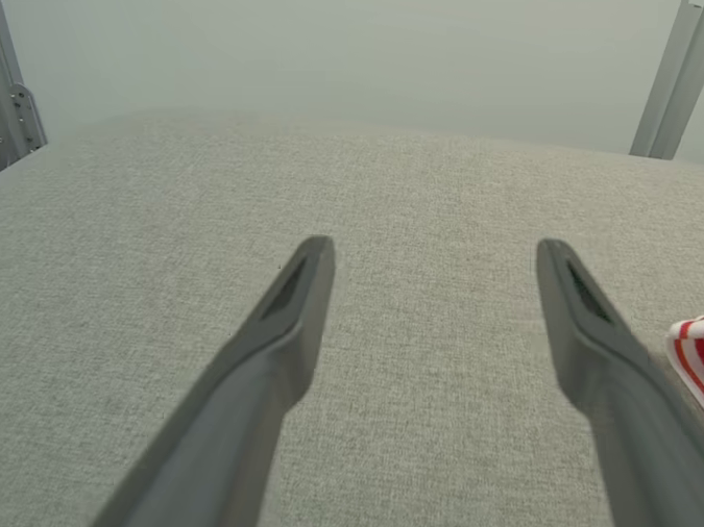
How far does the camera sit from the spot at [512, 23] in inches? Approx. 25.5 inches.
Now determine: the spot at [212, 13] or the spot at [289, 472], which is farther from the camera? The spot at [212, 13].
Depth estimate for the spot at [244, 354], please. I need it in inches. Approx. 3.1 inches.
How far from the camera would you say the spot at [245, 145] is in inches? Approx. 16.5 inches.
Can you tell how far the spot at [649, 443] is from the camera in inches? Approx. 2.4 inches.
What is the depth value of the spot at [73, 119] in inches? Approx. 33.9 inches.
